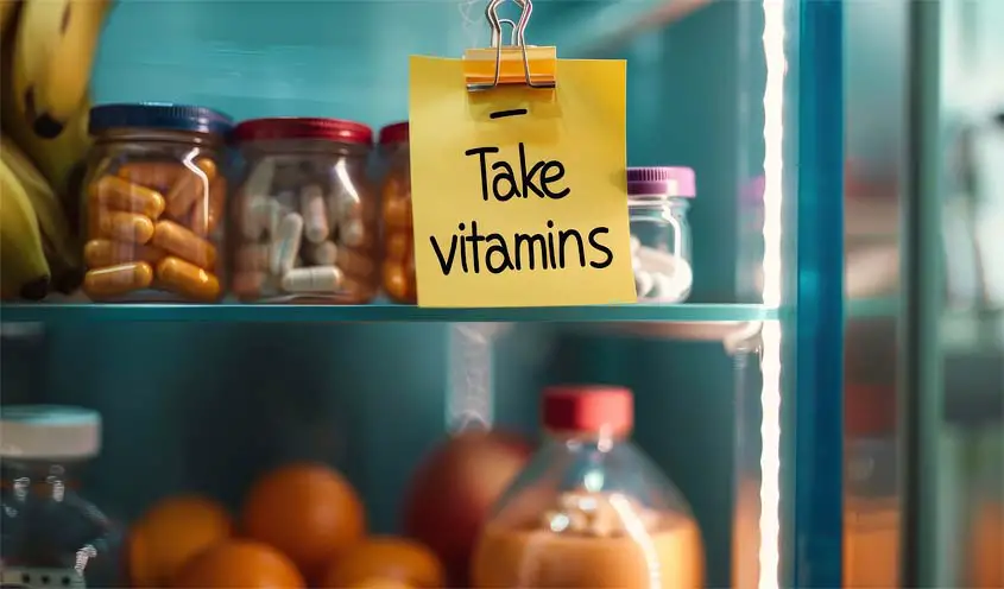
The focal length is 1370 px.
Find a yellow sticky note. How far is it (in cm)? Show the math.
Pixel: (521, 189)
Edges: (502, 87), (542, 305)
Size in the image = sqrt((542 - 502)**2 + (305 - 87)**2) = 222 px
Physical size ~ 8.0 cm
Depth = focal length * physical size / size in the image = 1370 * 8.0 / 222 = 49.4 cm
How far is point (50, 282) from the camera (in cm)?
52.0
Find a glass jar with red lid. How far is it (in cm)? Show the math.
Pixel: (305, 213)
Edges: (298, 118), (310, 301)
Size in the image = sqrt((310 - 298)**2 + (301 - 118)**2) = 183 px
Physical size ~ 6.9 cm
Depth = focal length * physical size / size in the image = 1370 * 6.9 / 183 = 51.7 cm
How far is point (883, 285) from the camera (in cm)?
55.6
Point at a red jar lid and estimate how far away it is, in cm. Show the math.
Pixel: (303, 130)
Edges: (234, 128), (372, 132)
Size in the image = sqrt((372 - 234)**2 + (132 - 128)**2) = 138 px
Physical size ~ 5.2 cm
Depth = focal length * physical size / size in the image = 1370 * 5.2 / 138 = 51.6 cm
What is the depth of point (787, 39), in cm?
52.2
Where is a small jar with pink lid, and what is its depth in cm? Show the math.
Pixel: (661, 232)
Edges: (658, 168), (663, 302)
Size in the image = sqrt((663 - 658)**2 + (302 - 168)**2) = 134 px
Physical size ~ 5.1 cm
Depth = focal length * physical size / size in the image = 1370 * 5.1 / 134 = 52.1 cm
